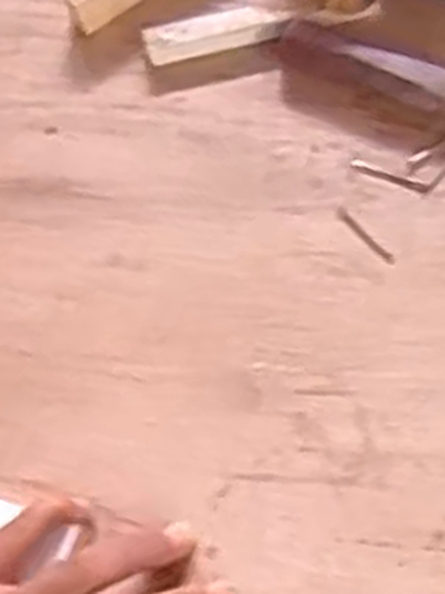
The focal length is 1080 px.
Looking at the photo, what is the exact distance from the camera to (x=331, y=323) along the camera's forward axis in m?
0.527

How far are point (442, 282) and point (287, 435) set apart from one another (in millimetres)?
107

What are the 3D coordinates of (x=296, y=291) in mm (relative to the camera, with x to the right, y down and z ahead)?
(37, -3, 537)

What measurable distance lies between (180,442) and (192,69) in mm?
212

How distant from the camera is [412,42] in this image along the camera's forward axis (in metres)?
0.580

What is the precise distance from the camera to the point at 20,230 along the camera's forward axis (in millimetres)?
576

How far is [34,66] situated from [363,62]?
7.54 inches

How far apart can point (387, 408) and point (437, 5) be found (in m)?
0.235

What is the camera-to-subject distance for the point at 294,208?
0.555 m

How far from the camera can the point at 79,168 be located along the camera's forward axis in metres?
0.587

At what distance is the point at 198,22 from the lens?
1.965 ft

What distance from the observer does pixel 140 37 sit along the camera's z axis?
1.994 feet

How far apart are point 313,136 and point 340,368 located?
13.3 centimetres

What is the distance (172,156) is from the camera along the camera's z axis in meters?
0.581

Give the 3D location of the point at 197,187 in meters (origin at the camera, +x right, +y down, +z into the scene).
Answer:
(-0.013, -0.058, 0.569)

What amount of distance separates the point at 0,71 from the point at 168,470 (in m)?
0.262

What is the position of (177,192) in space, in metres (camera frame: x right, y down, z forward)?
(-0.024, -0.056, 0.569)

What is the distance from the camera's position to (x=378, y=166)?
1.824ft
